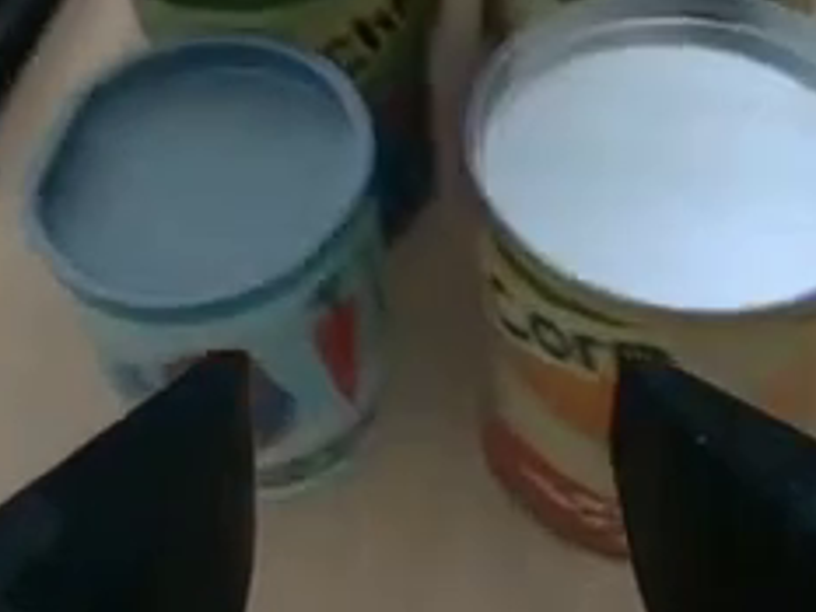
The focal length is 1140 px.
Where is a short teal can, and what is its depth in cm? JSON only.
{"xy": [201, 211], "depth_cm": 18.8}
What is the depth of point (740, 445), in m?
0.084
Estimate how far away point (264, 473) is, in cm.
23.0
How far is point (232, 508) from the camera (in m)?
0.089
